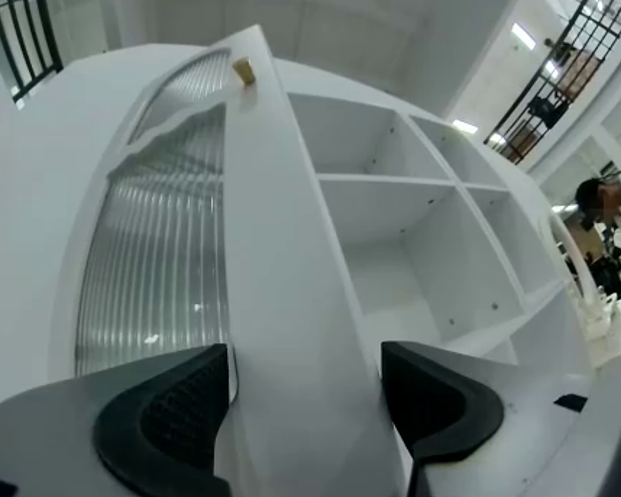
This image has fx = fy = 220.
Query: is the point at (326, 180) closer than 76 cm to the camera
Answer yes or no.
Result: Yes.
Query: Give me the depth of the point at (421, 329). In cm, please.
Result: Approximately 49.5 cm.
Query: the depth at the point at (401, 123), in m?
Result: Approximately 0.557 m.
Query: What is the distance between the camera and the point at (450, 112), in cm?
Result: Approximately 323.0 cm.
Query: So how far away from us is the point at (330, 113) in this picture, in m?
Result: Approximately 0.536 m.
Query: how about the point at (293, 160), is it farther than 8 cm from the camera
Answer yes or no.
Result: Yes.
